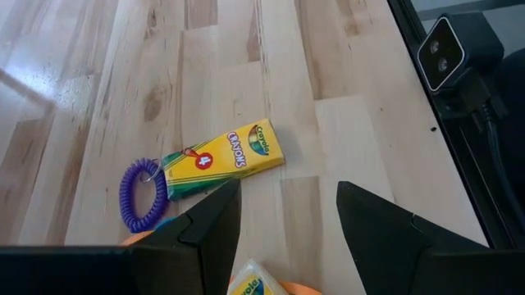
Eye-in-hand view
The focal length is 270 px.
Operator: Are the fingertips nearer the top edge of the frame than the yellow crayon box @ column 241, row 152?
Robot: No.
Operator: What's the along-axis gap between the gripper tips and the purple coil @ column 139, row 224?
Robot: 7.7 centimetres from the fingertips.
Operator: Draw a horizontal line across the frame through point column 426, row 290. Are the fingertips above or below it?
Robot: In the frame, the fingertips are above point column 426, row 290.
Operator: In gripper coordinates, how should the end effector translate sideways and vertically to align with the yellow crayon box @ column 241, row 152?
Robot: Move the gripper 2.9 centimetres to the left and 2.0 centimetres down.
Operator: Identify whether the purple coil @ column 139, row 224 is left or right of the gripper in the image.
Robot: Should be left.
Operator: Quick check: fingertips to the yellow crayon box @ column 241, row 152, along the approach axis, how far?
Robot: Approximately 10.4 centimetres.
